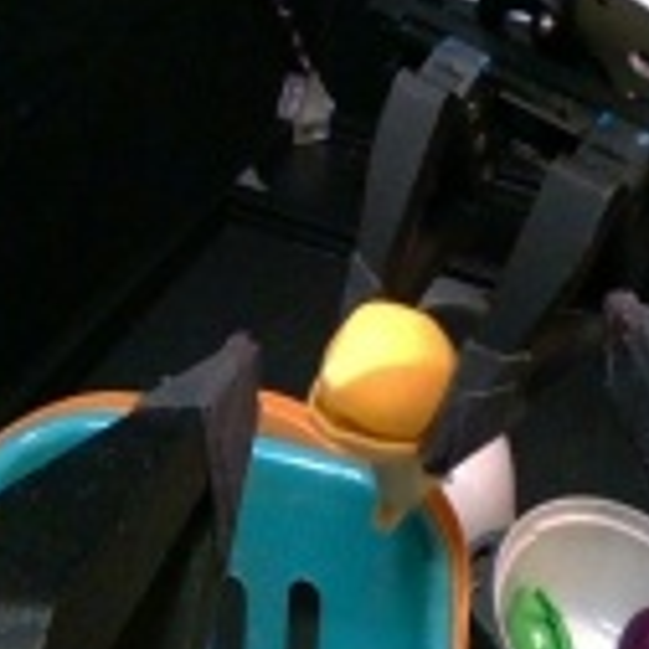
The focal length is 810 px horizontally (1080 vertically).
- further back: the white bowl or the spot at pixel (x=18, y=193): the spot at pixel (x=18, y=193)
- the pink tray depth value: not in this picture
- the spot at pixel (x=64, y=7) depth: 51 centimetres
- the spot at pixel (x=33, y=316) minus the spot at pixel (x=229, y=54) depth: -16 centimetres
